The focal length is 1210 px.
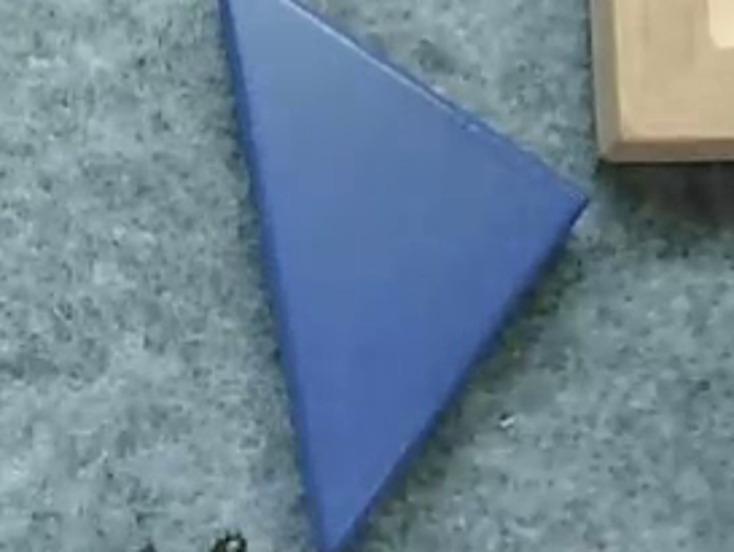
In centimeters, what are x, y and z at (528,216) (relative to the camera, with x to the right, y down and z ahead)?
(1.6, -0.6, 12.9)

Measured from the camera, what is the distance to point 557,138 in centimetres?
14.1

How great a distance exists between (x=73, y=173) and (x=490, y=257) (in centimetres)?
4.7

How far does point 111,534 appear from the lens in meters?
0.13

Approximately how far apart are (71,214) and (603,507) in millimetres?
67

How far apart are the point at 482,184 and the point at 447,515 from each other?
0.117 feet

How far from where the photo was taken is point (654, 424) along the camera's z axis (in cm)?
13.6

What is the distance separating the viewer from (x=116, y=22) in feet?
0.46

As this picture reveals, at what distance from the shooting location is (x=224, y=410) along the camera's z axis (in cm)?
13.3

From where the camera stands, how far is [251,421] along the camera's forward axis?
133mm

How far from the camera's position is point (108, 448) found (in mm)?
131

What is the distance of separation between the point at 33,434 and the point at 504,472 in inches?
2.05

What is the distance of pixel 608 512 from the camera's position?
0.13 metres

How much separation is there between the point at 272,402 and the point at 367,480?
0.050 feet

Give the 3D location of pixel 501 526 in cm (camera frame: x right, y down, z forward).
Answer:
(1.5, 2.7, 13.3)

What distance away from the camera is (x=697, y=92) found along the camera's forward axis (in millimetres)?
133

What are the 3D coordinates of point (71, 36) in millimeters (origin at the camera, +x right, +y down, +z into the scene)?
(-34, -27, 139)
